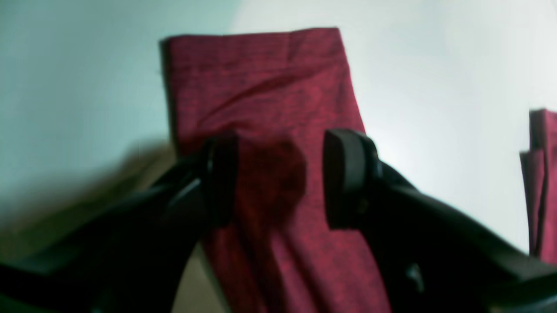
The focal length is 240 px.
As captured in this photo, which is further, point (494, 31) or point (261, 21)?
point (494, 31)

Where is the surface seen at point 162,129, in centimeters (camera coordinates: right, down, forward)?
(-5.9, -1.4, 11.5)

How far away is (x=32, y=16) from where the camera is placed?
4.11 inches

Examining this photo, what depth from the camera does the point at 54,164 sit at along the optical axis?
0.10 metres

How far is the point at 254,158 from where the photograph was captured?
0.13 metres

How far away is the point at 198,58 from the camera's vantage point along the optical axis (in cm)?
12.4

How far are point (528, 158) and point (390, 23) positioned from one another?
0.16m

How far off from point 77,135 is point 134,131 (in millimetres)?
23

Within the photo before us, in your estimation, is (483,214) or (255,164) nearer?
(255,164)

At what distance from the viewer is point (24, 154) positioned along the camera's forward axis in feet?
0.32

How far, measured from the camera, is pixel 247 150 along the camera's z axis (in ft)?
0.42

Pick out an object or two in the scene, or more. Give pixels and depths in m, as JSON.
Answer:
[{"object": "sleeve", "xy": [262, 87], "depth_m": 0.132}]

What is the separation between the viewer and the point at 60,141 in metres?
0.10

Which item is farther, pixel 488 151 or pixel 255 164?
pixel 488 151

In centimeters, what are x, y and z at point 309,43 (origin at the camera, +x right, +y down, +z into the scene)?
(1.6, -7.1, 14.5)

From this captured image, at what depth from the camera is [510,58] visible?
0.20 metres

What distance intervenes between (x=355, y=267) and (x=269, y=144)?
0.278 ft

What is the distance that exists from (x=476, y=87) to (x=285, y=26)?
0.520ft
